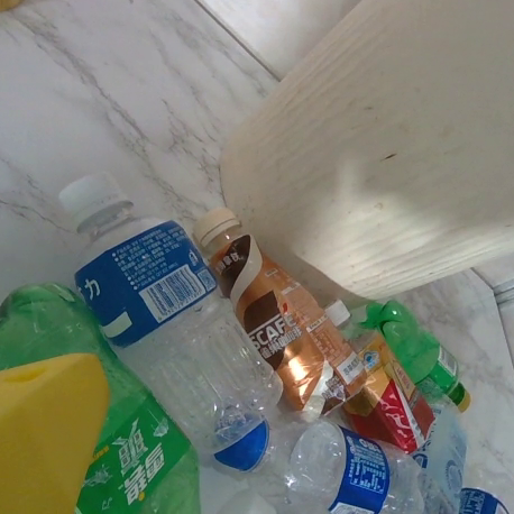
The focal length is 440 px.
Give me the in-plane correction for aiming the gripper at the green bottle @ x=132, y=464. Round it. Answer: 8 cm left, then 9 cm down
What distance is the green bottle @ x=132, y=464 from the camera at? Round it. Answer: 17 cm
